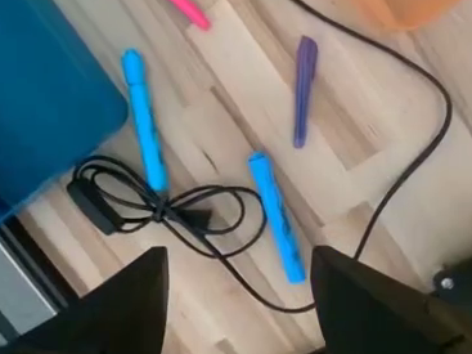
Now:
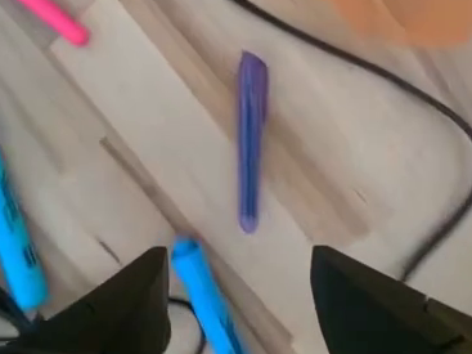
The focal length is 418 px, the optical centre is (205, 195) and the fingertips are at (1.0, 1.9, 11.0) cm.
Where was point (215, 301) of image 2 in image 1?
[274, 193]
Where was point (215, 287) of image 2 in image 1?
[274, 184]
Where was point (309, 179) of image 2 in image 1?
[339, 118]
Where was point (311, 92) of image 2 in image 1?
[344, 62]
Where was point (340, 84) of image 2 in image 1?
[362, 58]
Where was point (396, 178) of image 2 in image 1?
[395, 119]
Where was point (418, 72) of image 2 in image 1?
[410, 50]
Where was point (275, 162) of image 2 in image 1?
[318, 106]
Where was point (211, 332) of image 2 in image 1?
[270, 213]
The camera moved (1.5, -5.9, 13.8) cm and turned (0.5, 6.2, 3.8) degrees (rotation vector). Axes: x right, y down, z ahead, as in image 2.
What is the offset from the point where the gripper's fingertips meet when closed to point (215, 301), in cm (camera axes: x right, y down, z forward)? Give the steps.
Match in image 1: (274, 193)
Lens distortion: small
Without the rotation = (274, 193) rotated by (-0.5, -6.2, -3.8) degrees = (228, 194)
Parallax in y = 194 - 301 = -107 px
Pixels from centre = 194 - 195 = -1 px
Depth = (focal length * move down - pixels from centre * move ahead) / parallax = (418 * (-5.9) - (-1) * 13.8) / (-107) = (-2466.2 - (-13.8)) / (-107) = -2452.4 / (-107) = 22.9 cm
Right of the camera = (x - centre x) * depth / focal length = (215 - 205) * 22.9 / 418 = 0.5 cm
Down from the camera = (y - centre y) * depth / focal length = (301 - 195) * 22.9 / 418 = 5.8 cm
From the fingertips = (right, down, depth) - fingertips = (0.5, 5.8, 22.9) - (1.0, 1.9, 11.0) = (-0.5, 3.9, 11.9) cm
If I closed now, would that point be between the fingertips? no
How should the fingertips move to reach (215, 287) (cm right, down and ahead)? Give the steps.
Match in image 1: (274, 184)
Lens distortion: small
Without the rotation = (274, 184) rotated by (-0.5, -6.2, -3.8) degrees = (227, 185)
Parallax in y = 185 - 287 = -102 px
Pixels from centre = 185 - 195 = -10 px
Depth = (focal length * move down - pixels from centre * move ahead) / parallax = (418 * (-5.9) - (-10) * 13.8) / (-102) = (-2466.2 - (-138)) / (-102) = -2328.2 / (-102) = 22.8 cm
Right of the camera = (x - centre x) * depth / focal length = (215 - 205) * 22.8 / 418 = 0.5 cm
Down from the camera = (y - centre y) * depth / focal length = (287 - 195) * 22.8 / 418 = 5.0 cm
From the fingertips = (right, down, depth) - fingertips = (0.5, 5.0, 22.8) - (1.0, 1.9, 11.0) = (-0.5, 3.1, 11.8) cm
If I closed now, would that point be between the fingertips? no
